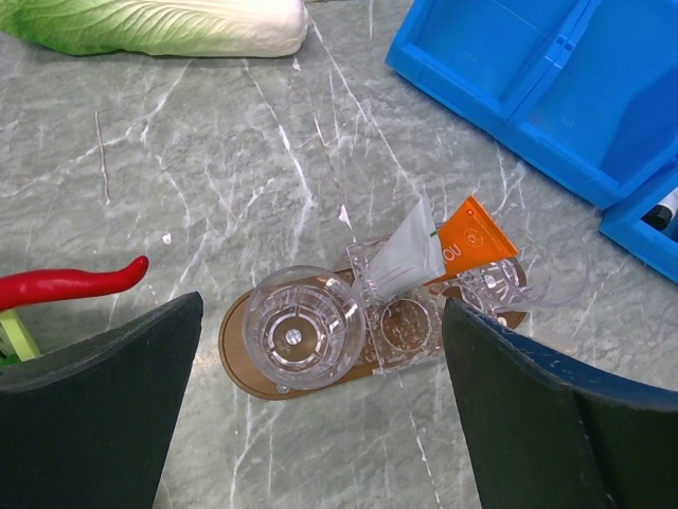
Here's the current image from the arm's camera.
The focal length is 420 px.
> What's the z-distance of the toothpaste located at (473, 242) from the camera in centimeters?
27.5 cm
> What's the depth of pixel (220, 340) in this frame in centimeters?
35.4 cm
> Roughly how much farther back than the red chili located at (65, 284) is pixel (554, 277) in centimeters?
20.5 cm
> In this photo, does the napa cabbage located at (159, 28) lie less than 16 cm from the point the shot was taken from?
no
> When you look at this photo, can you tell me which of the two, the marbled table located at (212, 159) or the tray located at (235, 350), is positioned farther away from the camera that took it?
the marbled table
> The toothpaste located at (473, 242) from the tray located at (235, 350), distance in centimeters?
21.3 cm
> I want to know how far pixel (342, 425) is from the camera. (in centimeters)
37.6 cm
